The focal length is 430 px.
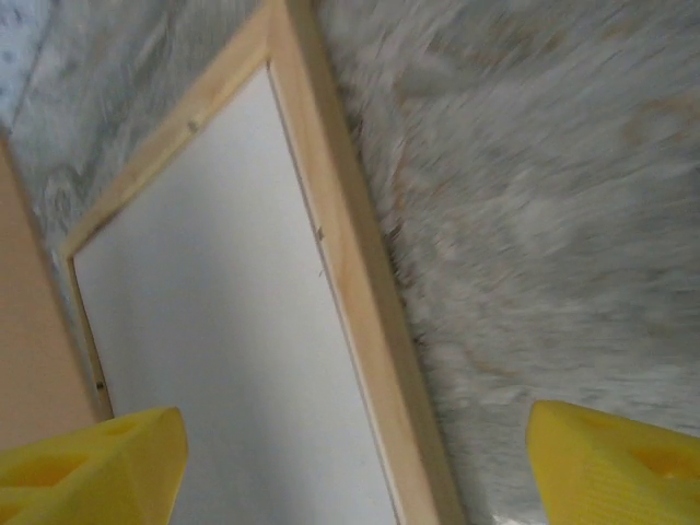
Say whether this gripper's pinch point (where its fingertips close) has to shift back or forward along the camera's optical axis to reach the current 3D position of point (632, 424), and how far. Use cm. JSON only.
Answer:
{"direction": "back", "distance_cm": 1.7}

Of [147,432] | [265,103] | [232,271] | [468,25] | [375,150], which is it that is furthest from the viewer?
[232,271]

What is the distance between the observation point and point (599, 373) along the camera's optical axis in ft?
0.38

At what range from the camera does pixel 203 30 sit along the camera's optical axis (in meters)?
0.21

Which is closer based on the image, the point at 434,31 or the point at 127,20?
the point at 434,31

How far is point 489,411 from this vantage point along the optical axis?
0.14 m

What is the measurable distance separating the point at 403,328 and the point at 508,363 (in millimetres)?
37

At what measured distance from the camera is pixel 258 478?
236 millimetres

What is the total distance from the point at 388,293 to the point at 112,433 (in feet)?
0.31

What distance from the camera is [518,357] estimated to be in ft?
0.42

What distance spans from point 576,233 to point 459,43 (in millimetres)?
66

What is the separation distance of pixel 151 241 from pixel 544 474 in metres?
0.27

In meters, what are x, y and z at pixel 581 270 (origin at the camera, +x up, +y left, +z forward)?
(-0.002, -0.062, 0.114)

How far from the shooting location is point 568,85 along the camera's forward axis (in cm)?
11.0

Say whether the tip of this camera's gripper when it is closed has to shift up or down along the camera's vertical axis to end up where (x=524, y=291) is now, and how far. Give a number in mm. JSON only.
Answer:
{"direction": "up", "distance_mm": 27}

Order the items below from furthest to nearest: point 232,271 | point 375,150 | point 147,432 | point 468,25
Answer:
point 232,271 → point 375,150 → point 468,25 → point 147,432

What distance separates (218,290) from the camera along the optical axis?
0.778 ft

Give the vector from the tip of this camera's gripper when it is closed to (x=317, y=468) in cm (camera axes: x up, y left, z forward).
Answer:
(-6.1, 1.7, 10.7)

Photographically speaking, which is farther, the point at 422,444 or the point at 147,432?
the point at 422,444

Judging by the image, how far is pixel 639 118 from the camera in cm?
10.1

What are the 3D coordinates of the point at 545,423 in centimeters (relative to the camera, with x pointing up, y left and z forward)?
(-3.3, -3.9, 8.6)

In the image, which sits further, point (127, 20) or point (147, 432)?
point (127, 20)

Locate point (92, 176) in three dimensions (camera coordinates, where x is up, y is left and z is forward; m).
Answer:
(0.070, 0.209, 0.342)

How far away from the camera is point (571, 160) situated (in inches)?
4.42

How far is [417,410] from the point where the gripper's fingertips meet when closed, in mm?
59

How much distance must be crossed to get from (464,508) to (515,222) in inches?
4.01

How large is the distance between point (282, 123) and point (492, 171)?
0.10 metres
